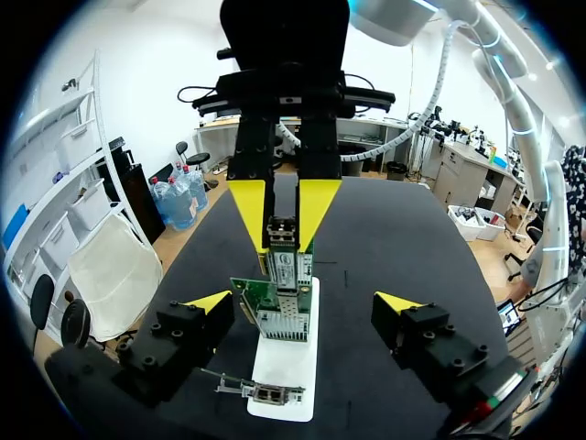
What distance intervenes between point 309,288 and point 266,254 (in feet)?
0.164

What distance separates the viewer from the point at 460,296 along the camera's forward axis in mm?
257

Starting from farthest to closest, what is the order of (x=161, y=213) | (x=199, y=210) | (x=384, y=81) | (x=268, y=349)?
(x=384, y=81) → (x=199, y=210) → (x=161, y=213) → (x=268, y=349)

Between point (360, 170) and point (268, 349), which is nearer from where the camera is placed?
point (268, 349)

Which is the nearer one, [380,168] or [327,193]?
[327,193]

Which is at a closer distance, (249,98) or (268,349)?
(249,98)

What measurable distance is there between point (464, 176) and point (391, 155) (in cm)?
134.8

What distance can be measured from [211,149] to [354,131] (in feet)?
7.200

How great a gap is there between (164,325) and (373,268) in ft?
1.102

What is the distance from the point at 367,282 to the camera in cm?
30.8

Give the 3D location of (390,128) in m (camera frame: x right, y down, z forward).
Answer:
(1.213, -1.307, 2.211)

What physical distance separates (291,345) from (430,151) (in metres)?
2.492

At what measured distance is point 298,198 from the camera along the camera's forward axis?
113 millimetres

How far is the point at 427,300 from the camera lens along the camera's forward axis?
0.265m

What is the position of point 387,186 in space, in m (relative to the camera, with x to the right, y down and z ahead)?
(0.278, -0.122, 0.574)

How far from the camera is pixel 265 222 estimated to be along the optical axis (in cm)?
11.5

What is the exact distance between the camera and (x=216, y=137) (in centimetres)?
269.5

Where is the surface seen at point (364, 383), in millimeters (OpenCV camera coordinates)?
(81, 206, 176)

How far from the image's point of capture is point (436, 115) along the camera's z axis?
1486mm

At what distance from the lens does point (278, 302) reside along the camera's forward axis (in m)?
0.155

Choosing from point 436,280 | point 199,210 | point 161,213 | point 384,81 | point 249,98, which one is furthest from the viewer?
point 384,81

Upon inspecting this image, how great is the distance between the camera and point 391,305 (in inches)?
3.26

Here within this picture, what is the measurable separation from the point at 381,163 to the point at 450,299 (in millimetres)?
2546
